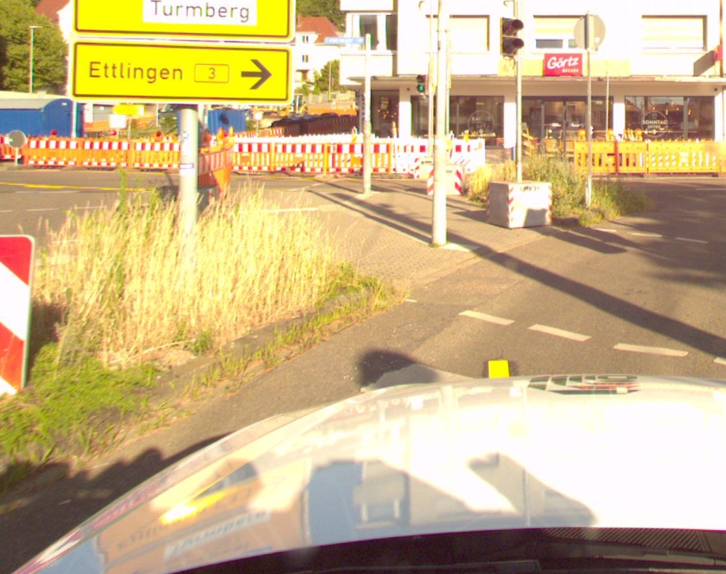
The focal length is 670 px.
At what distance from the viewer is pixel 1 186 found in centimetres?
1995

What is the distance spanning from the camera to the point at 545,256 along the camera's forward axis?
747cm

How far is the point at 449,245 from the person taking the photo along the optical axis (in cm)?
822

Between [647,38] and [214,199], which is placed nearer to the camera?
[214,199]

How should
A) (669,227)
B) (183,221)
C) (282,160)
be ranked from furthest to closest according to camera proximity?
(282,160), (669,227), (183,221)

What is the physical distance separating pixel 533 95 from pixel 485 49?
2.65 metres

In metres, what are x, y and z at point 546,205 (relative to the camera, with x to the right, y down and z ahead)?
(2.59, -1.04, 9.44)

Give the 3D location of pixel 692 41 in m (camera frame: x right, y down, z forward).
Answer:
(12.10, -8.72, 21.96)

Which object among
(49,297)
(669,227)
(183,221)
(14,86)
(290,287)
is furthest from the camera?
(14,86)

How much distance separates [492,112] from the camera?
29239 mm

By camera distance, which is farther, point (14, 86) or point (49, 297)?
point (14, 86)

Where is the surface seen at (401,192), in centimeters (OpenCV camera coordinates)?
(83, -190, 1461)

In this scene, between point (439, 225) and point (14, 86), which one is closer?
point (439, 225)

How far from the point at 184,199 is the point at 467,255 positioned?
3.45 m

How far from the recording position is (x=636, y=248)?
7568 millimetres

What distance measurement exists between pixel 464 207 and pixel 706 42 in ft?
53.8

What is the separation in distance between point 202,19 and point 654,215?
7156mm

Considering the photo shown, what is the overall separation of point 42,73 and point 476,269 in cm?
6485

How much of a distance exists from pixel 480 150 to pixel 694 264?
1646 centimetres

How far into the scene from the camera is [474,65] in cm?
2469

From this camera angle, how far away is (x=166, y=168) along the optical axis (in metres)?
25.2

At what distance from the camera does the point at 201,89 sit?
601 cm

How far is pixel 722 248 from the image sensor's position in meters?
7.30
